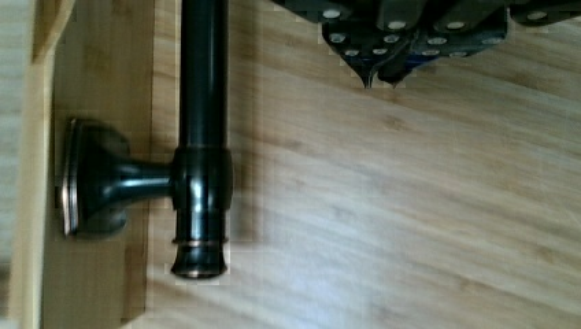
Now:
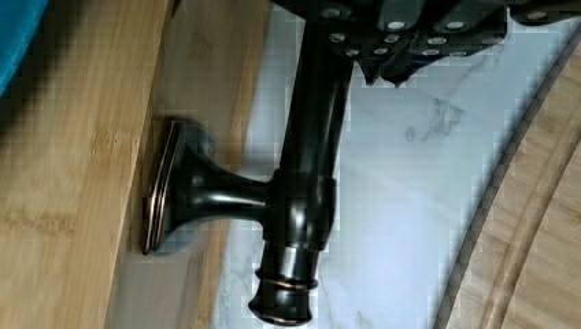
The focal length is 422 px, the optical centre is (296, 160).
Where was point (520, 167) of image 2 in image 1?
hidden
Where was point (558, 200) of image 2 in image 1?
hidden
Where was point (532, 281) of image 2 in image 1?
hidden
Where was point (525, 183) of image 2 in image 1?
hidden
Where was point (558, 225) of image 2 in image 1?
hidden
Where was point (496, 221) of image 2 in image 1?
hidden
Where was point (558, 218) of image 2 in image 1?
hidden
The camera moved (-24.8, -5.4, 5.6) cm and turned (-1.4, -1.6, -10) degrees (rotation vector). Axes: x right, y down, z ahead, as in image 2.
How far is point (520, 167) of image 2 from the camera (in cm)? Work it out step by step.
In image 1: hidden, so can't triangulate
Depth ≈ 22.3 cm
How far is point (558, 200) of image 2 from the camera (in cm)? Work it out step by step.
In image 1: hidden, so can't triangulate
Depth ≈ 21.9 cm
